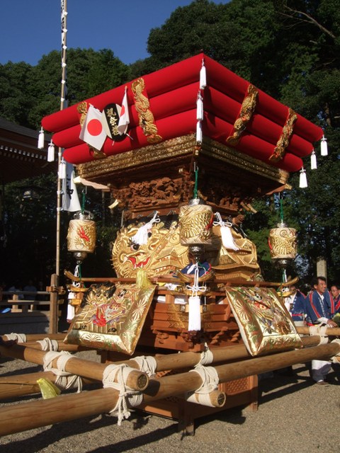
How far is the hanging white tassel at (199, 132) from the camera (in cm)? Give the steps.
Opposite edges: (199, 120), (199, 144)
Actual span ≈ 21.4 cm
Span in pixels = 144 - 120 = 24 px
Focal length ≈ 430 px
Depth = focal length * actual span / span in pixels = 430 * 21.4 / 24 = 383.4 cm
